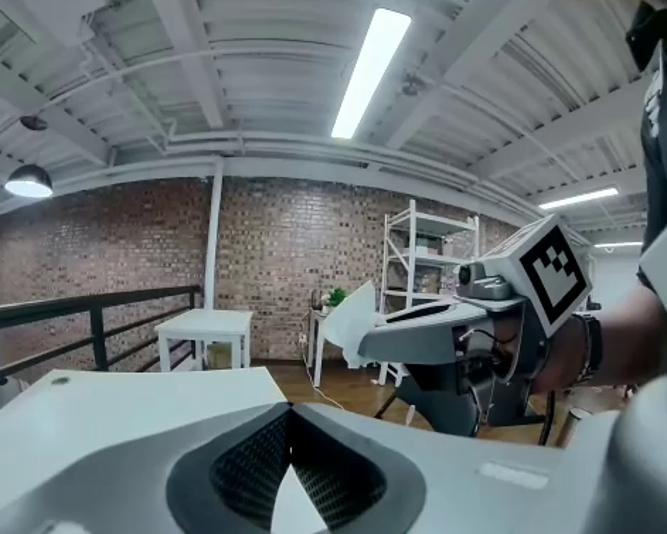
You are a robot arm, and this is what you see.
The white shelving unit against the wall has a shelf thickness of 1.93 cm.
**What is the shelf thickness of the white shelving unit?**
The shelf thickness of the white shelving unit is 1.93 cm.

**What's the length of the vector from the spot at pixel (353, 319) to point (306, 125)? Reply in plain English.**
Going straight from the spot at pixel (353, 319) to point (306, 125) covers 2.82 metres.

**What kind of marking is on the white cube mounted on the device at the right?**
It has a black-and-white square marker pattern, like a fiducial tag.

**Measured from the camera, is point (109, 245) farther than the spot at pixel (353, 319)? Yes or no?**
yes

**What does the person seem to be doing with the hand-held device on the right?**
They seem to be using it to hold a thin, white, cloth-like or paper-like item.

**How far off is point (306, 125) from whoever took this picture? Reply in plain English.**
The camera sees point (306, 125) at a depth of 2.37 metres.

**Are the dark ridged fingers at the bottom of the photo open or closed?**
They look closed or nearly closed, with their tips meeting.

